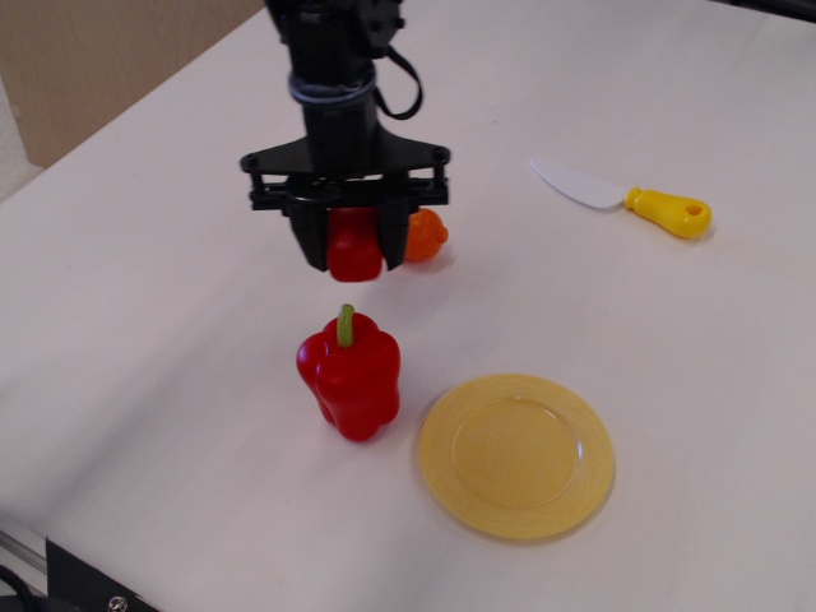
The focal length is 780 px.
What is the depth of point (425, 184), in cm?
39.0
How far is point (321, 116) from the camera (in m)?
0.35
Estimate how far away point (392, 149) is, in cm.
38.1
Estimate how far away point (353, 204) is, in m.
0.39
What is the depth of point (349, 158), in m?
0.36
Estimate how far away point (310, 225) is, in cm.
39.4
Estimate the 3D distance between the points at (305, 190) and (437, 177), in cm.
6.6
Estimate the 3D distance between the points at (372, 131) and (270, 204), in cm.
6.7
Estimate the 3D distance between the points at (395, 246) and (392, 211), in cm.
2.5
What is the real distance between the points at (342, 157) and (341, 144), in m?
0.007
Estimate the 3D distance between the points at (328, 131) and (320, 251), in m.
0.07
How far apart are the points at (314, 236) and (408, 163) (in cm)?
6.5
